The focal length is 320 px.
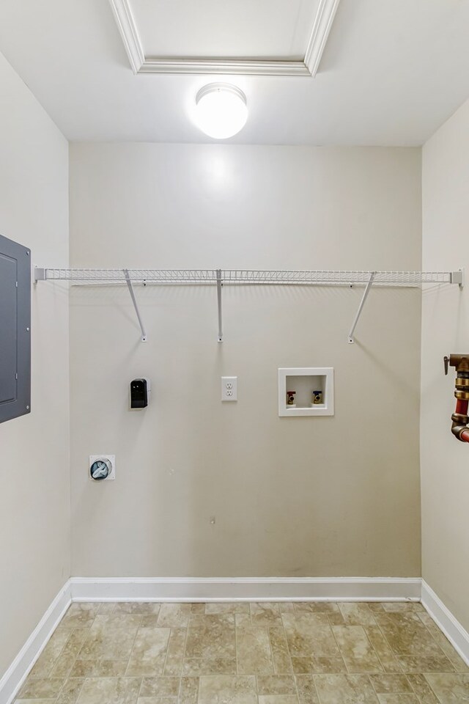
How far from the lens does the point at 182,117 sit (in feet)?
4.83

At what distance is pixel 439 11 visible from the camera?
1.02m

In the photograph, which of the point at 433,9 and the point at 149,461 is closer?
the point at 433,9

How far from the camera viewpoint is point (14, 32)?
3.58 ft

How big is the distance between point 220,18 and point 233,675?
2.41 meters

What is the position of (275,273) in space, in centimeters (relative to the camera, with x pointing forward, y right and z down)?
(166, 22, -41)

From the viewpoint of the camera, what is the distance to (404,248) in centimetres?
169

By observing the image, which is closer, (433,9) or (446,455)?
(433,9)

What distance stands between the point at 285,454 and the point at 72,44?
1933 mm

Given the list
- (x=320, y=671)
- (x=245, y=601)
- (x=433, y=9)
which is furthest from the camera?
(x=245, y=601)

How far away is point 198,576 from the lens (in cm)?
167

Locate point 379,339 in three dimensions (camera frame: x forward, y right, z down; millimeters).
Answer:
(1692, 777, -69)

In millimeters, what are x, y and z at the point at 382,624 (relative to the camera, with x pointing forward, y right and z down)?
(1522, 710, 1309)

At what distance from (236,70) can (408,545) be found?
7.72ft

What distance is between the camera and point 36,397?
140 centimetres

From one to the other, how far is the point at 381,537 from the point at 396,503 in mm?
197

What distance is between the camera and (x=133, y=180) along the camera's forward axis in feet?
5.45

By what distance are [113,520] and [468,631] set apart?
170 centimetres

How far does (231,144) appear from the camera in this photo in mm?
1661

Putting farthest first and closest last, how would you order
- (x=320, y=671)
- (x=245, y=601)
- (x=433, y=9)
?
(x=245, y=601), (x=320, y=671), (x=433, y=9)

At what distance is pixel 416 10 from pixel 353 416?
159 centimetres

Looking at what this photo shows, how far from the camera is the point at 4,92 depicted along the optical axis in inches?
47.4

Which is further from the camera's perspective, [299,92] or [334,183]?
[334,183]
